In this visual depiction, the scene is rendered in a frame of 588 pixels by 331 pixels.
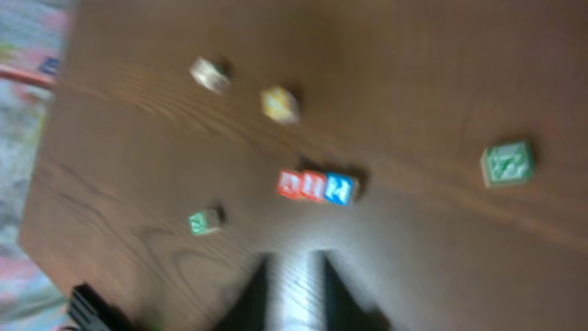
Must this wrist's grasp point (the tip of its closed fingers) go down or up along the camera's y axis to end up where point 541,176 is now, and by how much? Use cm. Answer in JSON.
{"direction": "up", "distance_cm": 2.3}

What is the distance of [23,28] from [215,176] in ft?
2.951

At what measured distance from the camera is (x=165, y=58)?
0.548 metres

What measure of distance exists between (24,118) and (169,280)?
854 millimetres

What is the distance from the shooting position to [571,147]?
0.262m

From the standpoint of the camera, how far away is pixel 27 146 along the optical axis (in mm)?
966

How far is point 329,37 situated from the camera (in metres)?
0.387

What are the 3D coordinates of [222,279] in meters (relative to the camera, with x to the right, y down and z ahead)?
(-0.102, 0.171, 0.443)

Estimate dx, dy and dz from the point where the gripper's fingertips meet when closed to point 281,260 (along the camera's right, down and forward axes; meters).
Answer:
(-0.013, 0.093, 0.301)

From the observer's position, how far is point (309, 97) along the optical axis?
39.5 cm

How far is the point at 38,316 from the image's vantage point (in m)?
1.140

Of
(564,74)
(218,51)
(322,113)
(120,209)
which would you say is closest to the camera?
(564,74)

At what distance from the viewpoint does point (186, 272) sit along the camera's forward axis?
1.576ft

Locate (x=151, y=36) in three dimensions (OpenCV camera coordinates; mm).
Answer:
(-272, -248, 575)

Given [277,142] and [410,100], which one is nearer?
[410,100]

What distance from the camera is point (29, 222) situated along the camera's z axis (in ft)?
2.527

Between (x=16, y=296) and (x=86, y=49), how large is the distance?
980mm

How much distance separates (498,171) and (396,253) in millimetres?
131

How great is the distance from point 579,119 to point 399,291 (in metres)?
0.233

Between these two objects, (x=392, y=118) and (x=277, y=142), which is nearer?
(x=392, y=118)

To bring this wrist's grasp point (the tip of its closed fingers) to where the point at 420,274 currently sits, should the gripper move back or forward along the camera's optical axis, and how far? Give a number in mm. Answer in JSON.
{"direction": "forward", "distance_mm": 219}

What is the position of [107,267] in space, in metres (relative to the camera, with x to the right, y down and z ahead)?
(-0.367, 0.205, 0.589)

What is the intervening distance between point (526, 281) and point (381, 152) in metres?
0.180

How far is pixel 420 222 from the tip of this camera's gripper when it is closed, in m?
0.264

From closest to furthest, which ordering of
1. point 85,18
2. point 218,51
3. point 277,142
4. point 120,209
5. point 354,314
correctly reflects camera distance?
point 354,314 → point 277,142 → point 218,51 → point 120,209 → point 85,18

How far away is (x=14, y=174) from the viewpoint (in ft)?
3.152

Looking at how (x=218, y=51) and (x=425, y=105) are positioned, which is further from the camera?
(x=218, y=51)
